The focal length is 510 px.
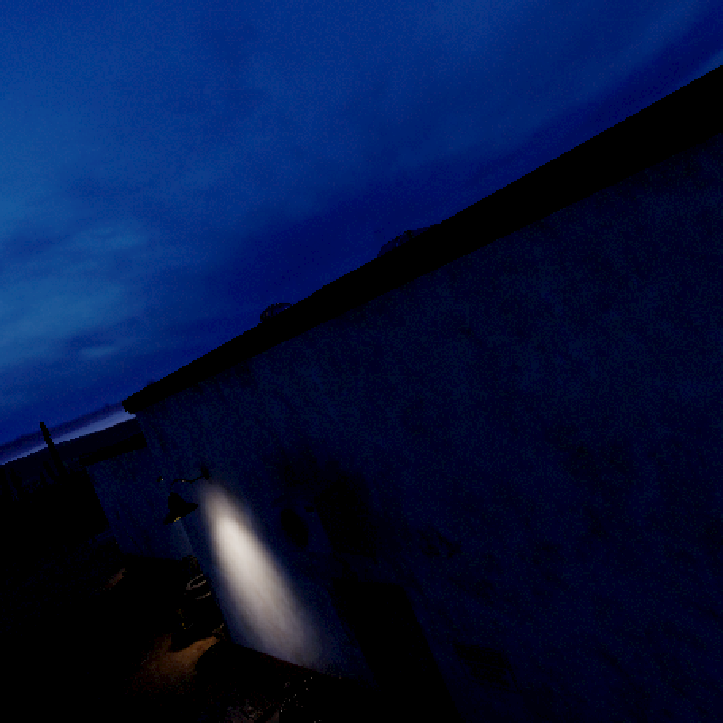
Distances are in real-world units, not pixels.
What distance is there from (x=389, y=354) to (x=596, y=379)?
5.35 feet

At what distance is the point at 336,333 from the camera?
4490mm

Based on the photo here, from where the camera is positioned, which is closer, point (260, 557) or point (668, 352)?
point (668, 352)

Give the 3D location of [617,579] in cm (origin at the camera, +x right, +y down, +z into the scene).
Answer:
(169, 142, 347)

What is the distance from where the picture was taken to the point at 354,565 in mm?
5559

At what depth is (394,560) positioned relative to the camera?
506 cm

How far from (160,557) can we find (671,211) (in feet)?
52.4

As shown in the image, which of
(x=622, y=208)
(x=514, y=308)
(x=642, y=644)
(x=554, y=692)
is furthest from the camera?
(x=554, y=692)

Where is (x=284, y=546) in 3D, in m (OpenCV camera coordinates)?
(-0.92, 2.21, 6.47)

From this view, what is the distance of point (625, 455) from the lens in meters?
3.11

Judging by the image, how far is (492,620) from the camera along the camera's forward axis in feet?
14.5

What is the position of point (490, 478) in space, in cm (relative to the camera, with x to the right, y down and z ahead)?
(98, 86, 389)

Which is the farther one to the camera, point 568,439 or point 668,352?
point 568,439

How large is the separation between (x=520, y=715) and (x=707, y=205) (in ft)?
14.3

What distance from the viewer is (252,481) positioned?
647 centimetres

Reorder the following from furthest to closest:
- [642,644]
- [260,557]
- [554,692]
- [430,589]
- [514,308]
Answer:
[260,557], [430,589], [554,692], [642,644], [514,308]

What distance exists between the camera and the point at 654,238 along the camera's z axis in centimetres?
256

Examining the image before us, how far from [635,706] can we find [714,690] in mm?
645

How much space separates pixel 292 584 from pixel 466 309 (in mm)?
4703

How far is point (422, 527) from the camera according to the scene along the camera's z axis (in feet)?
15.1

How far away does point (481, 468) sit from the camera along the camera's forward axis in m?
3.92

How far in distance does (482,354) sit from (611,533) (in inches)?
55.1

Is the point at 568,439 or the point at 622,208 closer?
the point at 622,208
